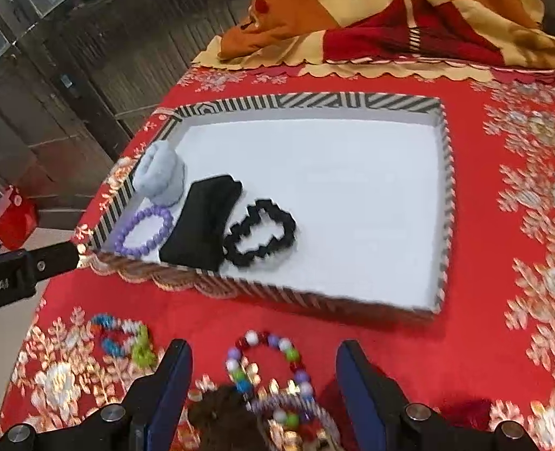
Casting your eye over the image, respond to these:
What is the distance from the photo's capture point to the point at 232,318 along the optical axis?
0.257 m

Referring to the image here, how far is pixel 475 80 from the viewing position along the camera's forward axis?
1.187ft

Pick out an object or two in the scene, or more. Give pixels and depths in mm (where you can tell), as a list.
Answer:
- tray [446, 204]: 236 mm
- black pouch [202, 226]: 282 mm
- purple bead bracelet [144, 232]
- brown scrunchie [226, 437]: 183 mm
- black scrunchie [260, 234]
- fluffy grey band [162, 174]

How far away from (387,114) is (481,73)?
195mm

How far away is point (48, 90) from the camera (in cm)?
94.2

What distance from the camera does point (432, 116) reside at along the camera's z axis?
0.312 m

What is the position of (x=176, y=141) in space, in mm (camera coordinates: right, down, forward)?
(-132, -113, 419)

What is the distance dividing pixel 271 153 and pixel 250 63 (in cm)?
25.0

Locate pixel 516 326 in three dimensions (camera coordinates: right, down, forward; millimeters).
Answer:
(177, 67, 190)

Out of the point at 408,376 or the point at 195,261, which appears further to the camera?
the point at 195,261

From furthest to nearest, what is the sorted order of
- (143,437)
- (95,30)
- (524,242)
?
(95,30)
(524,242)
(143,437)

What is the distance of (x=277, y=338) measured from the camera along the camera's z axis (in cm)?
22.9

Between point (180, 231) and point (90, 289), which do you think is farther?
point (90, 289)

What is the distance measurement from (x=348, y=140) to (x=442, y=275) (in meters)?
0.188

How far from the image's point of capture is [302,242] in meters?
0.279

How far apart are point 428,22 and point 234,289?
0.499 m

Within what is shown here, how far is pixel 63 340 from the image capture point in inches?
11.41

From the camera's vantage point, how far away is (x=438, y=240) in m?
0.238
